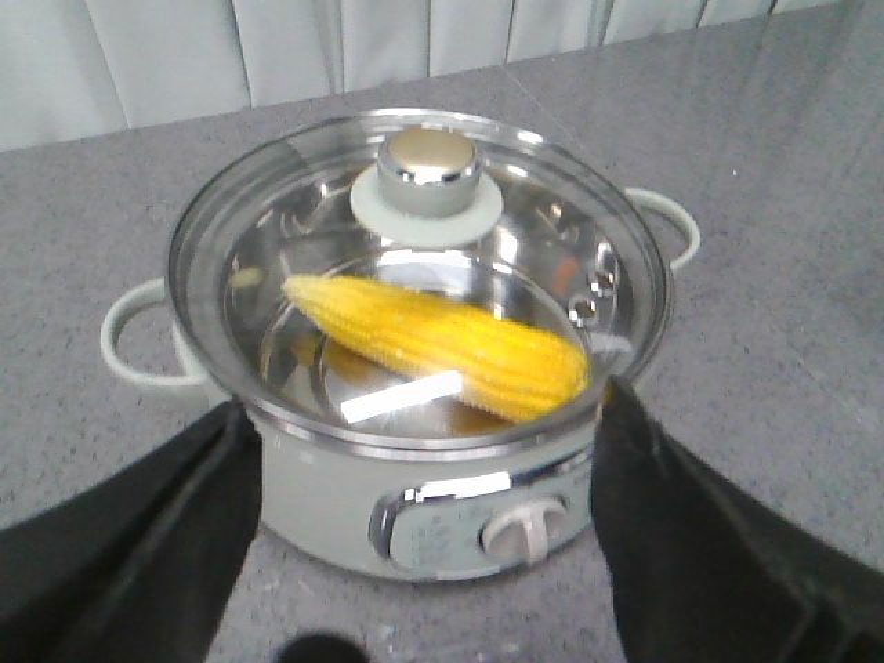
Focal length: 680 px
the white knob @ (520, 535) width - 0.025 m
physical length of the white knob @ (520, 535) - 0.037 m
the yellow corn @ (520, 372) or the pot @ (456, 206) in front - The pot
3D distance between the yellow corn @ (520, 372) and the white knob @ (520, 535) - 0.085 m
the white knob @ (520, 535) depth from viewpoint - 0.278 m
